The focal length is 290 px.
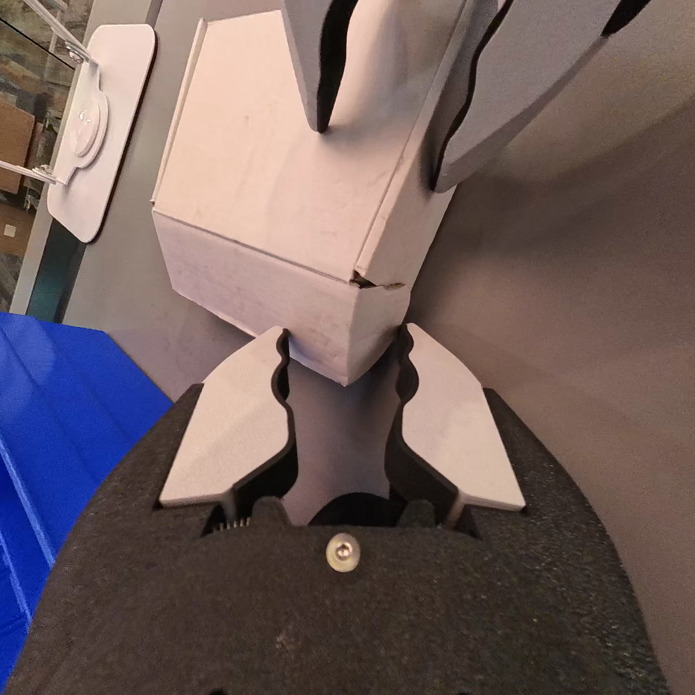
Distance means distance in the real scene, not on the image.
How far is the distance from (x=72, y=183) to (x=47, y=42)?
389.1cm

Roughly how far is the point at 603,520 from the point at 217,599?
13.9cm

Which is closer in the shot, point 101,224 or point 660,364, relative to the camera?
point 660,364

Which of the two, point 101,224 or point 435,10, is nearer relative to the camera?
point 435,10

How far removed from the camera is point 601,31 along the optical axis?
0.06 metres

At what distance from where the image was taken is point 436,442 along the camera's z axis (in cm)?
7.4

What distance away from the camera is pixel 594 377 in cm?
11.6

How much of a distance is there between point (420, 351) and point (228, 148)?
0.14 meters

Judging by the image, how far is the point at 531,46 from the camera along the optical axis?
0.07m

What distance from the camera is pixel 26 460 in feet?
0.43

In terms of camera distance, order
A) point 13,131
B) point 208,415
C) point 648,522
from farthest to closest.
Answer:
1. point 13,131
2. point 648,522
3. point 208,415

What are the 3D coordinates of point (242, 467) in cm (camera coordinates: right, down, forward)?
(-2.4, 2.7, 6.7)

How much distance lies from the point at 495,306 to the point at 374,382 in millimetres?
70

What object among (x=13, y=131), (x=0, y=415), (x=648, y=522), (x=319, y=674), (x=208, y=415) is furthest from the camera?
(x=13, y=131)

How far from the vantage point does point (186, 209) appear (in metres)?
0.16

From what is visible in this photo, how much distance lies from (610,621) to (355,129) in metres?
0.15

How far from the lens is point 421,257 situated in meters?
0.14

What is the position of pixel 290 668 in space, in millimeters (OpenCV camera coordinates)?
(-7, 42, 38)

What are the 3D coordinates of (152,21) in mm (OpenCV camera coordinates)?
(-193, -323, 290)

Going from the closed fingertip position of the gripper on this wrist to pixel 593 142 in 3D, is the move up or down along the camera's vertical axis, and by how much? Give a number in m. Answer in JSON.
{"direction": "up", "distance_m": 0.076}

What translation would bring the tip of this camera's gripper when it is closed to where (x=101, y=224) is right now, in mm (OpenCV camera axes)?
(-264, -124, 171)

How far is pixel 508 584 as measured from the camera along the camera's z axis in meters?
0.05

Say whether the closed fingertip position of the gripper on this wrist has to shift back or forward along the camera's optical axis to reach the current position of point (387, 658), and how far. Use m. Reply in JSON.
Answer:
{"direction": "back", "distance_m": 0.105}

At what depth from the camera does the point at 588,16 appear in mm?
63

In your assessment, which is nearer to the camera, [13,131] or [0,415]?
[0,415]

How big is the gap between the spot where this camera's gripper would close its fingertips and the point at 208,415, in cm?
7.9

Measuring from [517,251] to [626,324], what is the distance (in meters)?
0.05
